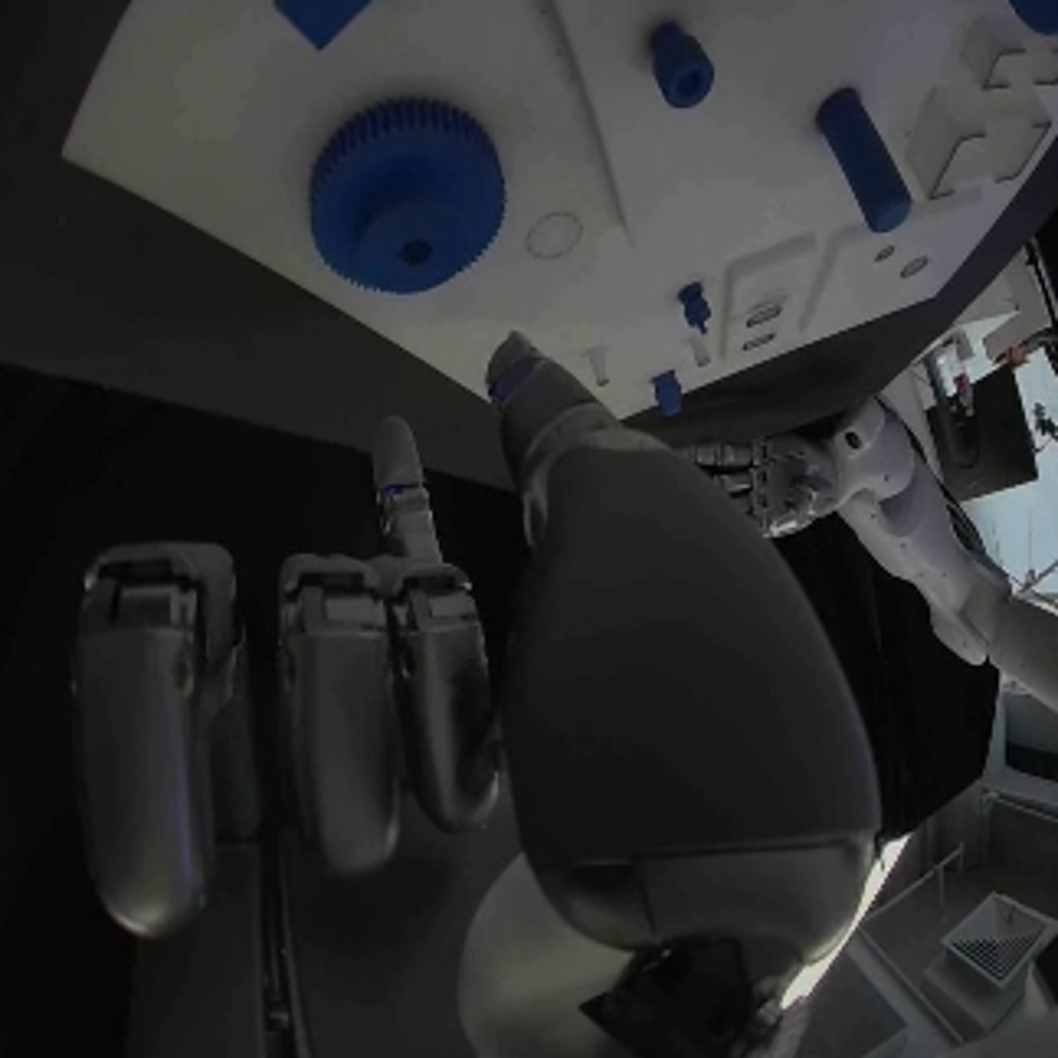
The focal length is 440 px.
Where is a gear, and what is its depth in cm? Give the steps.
Position in the image: (411, 198)
Edge pixels: (406, 99), (406, 293)
Span in the image = 293 − 99 = 194 px
Real span ≈ 5.0 cm
Distance from the camera = focal length × real span / span in the image = 440 × 5.0 / 194 = 11.3 cm
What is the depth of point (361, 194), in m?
0.104
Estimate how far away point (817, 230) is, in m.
0.177
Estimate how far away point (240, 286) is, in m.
0.143
